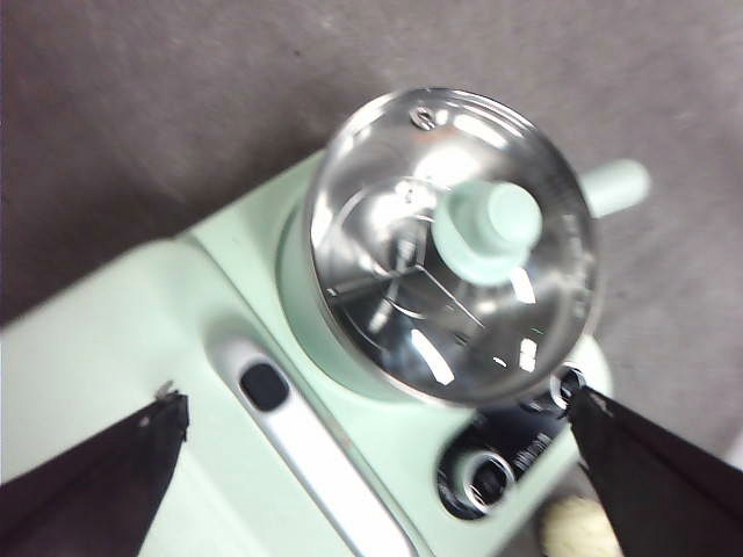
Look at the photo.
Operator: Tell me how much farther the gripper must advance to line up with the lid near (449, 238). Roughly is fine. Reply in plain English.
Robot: Counting only the direction the gripper points, the lid near (449, 238) is ahead of the jaw tips by 12 centimetres.
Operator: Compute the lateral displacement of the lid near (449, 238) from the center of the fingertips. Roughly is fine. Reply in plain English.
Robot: Centering the tool tip on the lid near (449, 238) calls for a sideways translation of 3 centimetres to the right.
